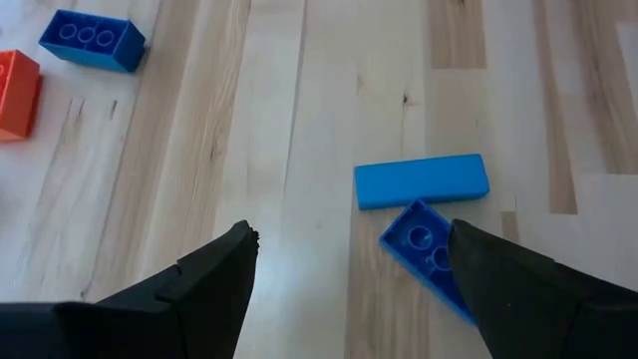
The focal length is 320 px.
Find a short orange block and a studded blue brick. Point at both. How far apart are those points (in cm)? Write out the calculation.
Short orange block: at (21, 81), depth ≈ 23.7 cm
Studded blue brick: at (98, 41), depth ≈ 23.4 cm
Gap across the image ≈ 6.5 cm
Depth gap = 23.7 − 23.4 = 0.3 cm
Total distance = √(gap across the image² + depth gap²) = √(6.5² + 0.3²) = 6.5 cm
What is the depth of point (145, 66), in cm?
24.9
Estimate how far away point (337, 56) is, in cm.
23.6
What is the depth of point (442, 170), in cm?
19.0
